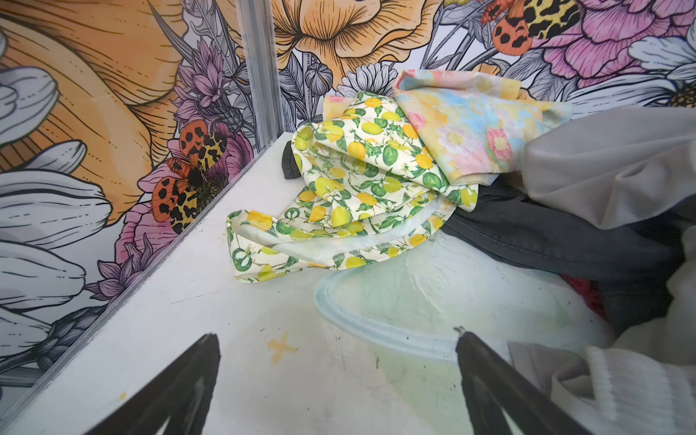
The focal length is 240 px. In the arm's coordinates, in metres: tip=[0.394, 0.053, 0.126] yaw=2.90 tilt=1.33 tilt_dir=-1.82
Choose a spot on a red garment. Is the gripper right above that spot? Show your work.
Red garment: pixel (585, 289)
Going straight down, the gripper lands at: (331, 424)
Error right in the image ≈ 0.242 m
Error up in the image ≈ 0.092 m
Image right, in the arm's axes = (cos(yaw), sin(yaw)) = (cos(2.90), sin(2.90)) = (-0.971, 0.239)
Image up, in the arm's axes = (-sin(yaw), cos(yaw)) = (-0.239, -0.971)
Move = error right · image right + error up · image up = 0.242 · (-0.971, 0.239) + 0.092 · (-0.239, -0.971) = (-0.257, -0.031) m
New position = tip + move = (0.394, 0.053) + (-0.257, -0.031) = (0.137, 0.022) m
Length of the move = √((-0.257)² + (-0.031)²) = 0.259 m
Lined up (within 0.02 m)? 0.259 ≥ 0.02, so no
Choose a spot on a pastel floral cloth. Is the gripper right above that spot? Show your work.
Pastel floral cloth: pixel (475, 125)
Going straight down, the gripper lands at: (331, 424)
Error right in the image ≈ 0.174 m
Error up in the image ≈ 0.258 m
Image right, in the arm's axes = (cos(yaw), sin(yaw)) = (cos(2.90), sin(2.90)) = (-0.971, 0.239)
Image up, in the arm's axes = (-sin(yaw), cos(yaw)) = (-0.239, -0.971)
Move = error right · image right + error up · image up = 0.174 · (-0.971, 0.239) + 0.258 · (-0.239, -0.971) = (-0.231, -0.209) m
New position = tip + move = (0.394, 0.053) + (-0.231, -0.209) = (0.163, -0.156) m
Length of the move = √((-0.231)² + (-0.209)²) = 0.312 m
Lined up (within 0.02 m)? 0.312 ≥ 0.02, so no
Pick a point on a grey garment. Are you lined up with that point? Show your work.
Grey garment: pixel (610, 168)
Going straight down, the gripper lands at: (331, 424)
Error right in the image ≈ 0.228 m
Error up in the image ≈ 0.136 m
Image right, in the arm's axes = (cos(yaw), sin(yaw)) = (cos(2.90), sin(2.90)) = (-0.971, 0.239)
Image up, in the arm's axes = (-sin(yaw), cos(yaw)) = (-0.239, -0.971)
Move = error right · image right + error up · image up = 0.228 · (-0.971, 0.239) + 0.136 · (-0.239, -0.971) = (-0.254, -0.078) m
New position = tip + move = (0.394, 0.053) + (-0.254, -0.078) = (0.140, -0.025) m
Length of the move = √((-0.254)² + (-0.078)²) = 0.266 m
Lined up (within 0.02 m)? 0.266 ≥ 0.02, so no
